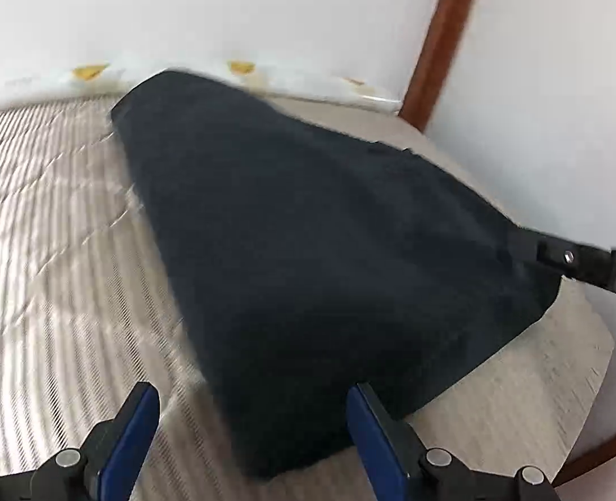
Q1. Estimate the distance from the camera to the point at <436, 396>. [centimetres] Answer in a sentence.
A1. The point at <436, 396> lies at roughly 19.1 cm from the camera.

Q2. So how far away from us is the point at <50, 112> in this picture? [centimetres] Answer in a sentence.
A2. The camera sees the point at <50, 112> at a depth of 33.8 cm.

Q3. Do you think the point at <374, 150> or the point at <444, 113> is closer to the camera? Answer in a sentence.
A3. Between the point at <374, 150> and the point at <444, 113>, the one closer to the camera is the point at <374, 150>.

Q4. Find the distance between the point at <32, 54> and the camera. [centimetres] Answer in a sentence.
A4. The depth at the point at <32, 54> is 33.1 cm.

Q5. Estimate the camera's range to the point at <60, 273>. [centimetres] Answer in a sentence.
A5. Relative to the camera, the point at <60, 273> sits at a depth of 17.4 cm.

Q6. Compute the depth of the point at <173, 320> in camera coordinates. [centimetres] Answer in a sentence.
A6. Relative to the camera, the point at <173, 320> sits at a depth of 17.8 cm.

